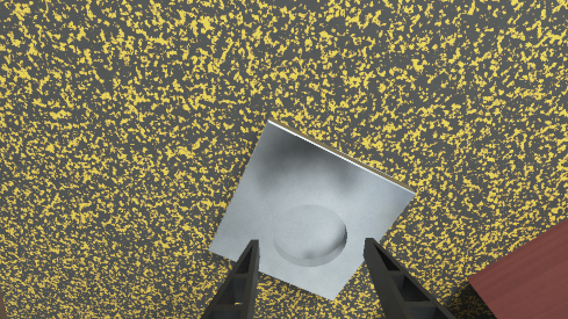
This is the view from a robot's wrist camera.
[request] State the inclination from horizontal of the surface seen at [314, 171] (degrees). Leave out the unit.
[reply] 0
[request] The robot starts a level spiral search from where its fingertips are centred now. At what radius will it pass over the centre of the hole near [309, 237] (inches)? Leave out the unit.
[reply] 0.6
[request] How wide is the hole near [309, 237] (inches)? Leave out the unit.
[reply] 1.5
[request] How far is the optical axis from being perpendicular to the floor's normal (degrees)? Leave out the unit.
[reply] 71
